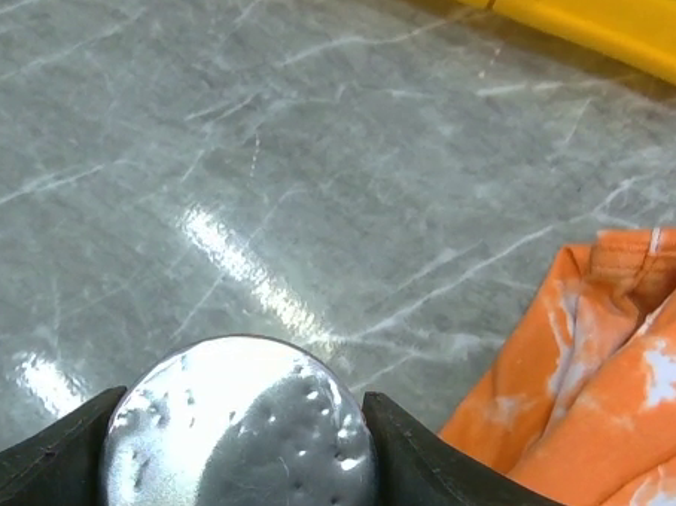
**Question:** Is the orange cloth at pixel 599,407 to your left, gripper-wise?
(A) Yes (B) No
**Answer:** (B)

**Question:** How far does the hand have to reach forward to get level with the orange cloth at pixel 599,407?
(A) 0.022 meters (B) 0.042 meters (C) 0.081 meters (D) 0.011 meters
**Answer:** (B)

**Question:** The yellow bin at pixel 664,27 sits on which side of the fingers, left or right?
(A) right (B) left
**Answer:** (A)

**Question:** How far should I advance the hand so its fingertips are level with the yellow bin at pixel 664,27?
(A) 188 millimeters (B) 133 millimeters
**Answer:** (A)

